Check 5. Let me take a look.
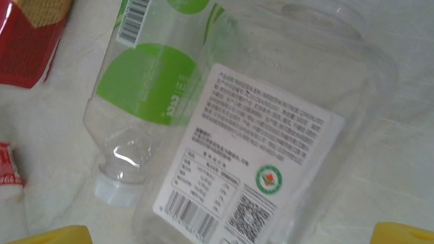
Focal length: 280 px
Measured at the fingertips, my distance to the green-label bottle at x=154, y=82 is 4 inches.
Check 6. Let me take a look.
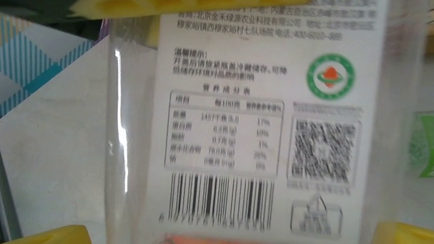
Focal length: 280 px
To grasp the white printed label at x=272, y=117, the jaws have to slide right.
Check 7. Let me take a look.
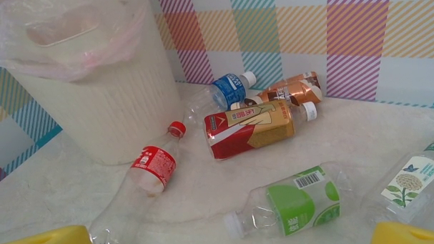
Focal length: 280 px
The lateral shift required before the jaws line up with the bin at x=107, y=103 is 7 inches left.
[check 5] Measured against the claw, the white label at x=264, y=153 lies right.
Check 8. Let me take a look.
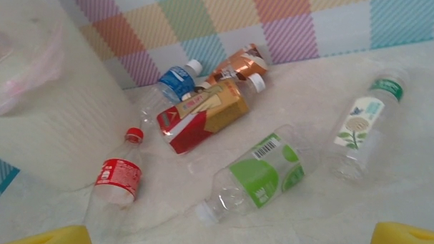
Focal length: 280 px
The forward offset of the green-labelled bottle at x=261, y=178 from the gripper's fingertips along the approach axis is 8 inches.
